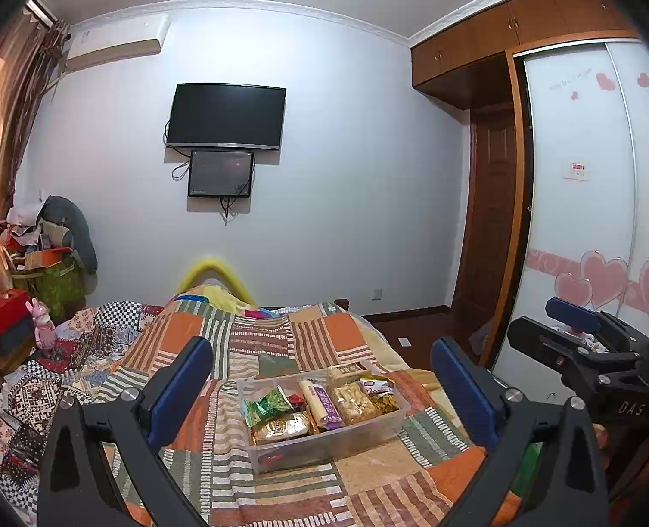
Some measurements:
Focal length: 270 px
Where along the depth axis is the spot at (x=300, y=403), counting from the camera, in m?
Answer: 0.367
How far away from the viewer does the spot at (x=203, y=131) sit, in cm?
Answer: 134.9
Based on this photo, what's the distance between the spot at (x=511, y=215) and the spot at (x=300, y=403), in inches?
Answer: 82.4
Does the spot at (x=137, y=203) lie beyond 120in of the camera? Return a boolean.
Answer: false
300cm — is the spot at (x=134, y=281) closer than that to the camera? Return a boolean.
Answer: true
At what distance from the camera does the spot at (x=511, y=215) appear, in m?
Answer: 1.682
